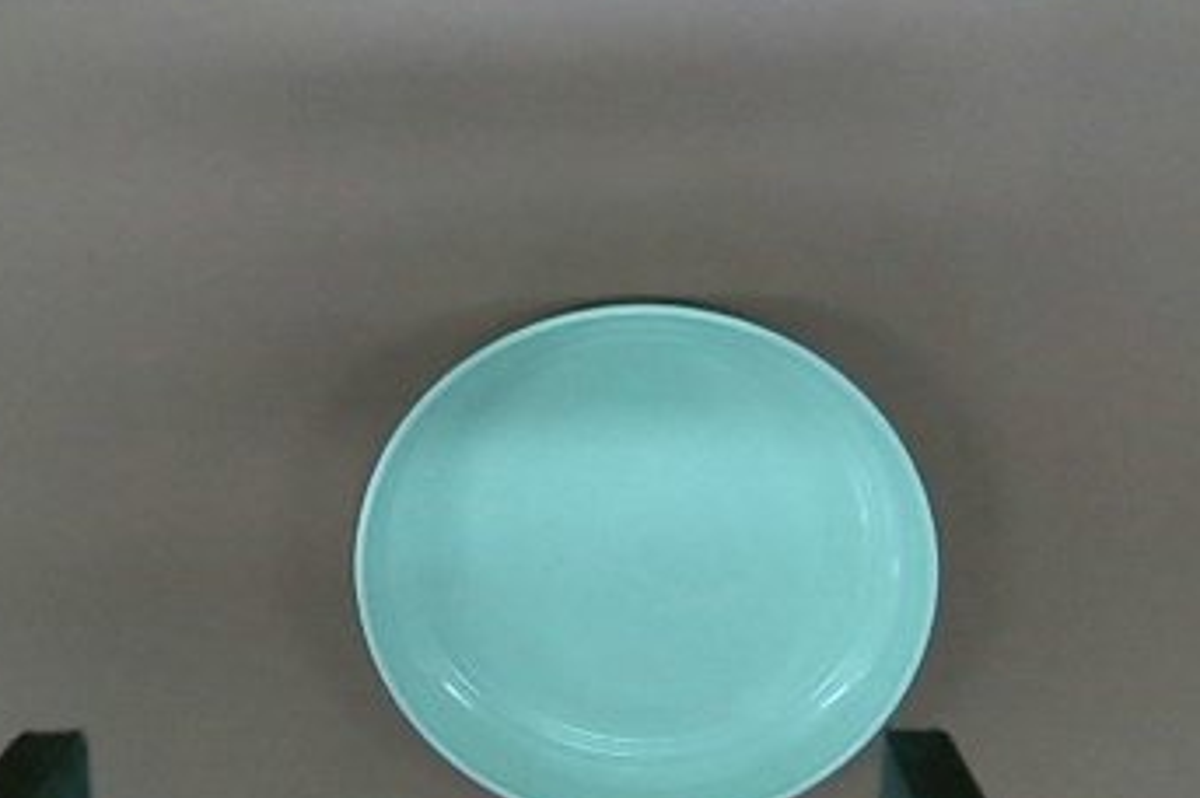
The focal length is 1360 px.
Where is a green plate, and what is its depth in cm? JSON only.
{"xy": [645, 558], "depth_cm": 47.7}
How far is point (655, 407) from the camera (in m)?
0.462
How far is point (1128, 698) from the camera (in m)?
0.491
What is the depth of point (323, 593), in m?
0.491
